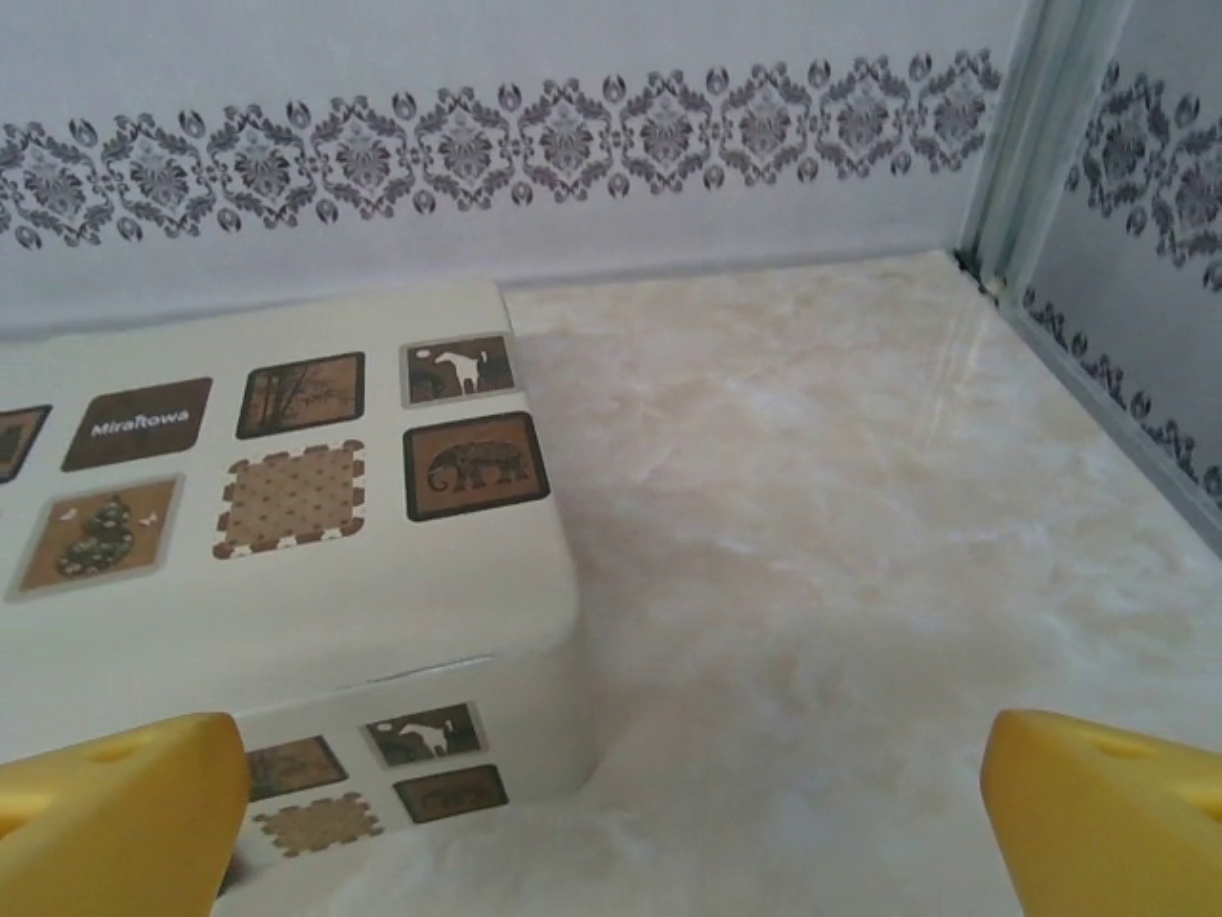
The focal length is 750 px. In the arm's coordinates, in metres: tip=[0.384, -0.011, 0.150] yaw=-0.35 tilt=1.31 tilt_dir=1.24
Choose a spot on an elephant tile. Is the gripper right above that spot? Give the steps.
Elephant tile: pixel (482, 463)
Going straight down, the gripper lands: below the image
Gap right in the image ≈ -0.041 m
Gap up in the image ≈ 0.118 m
Image right, in the arm's axes = (cos(yaw), sin(yaw)) = (cos(-0.35), sin(-0.35)) = (0.939, -0.343)
Image up, in the arm's axes = (-sin(yaw), cos(yaw)) = (0.343, 0.939)
Move = gap right × image right + gap up × image up = -0.041 × (0.939, -0.343) + 0.118 × (0.343, 0.939) = (0.002, 0.125) m
Target = tip + move = (0.384, -0.011) + (0.002, 0.125) = (0.386, 0.114) m
Distance to move = √(0.002² + 0.125²) = 0.125 m
Lined up (within 0.02 m)? 0.125 ≥ 0.02, so no
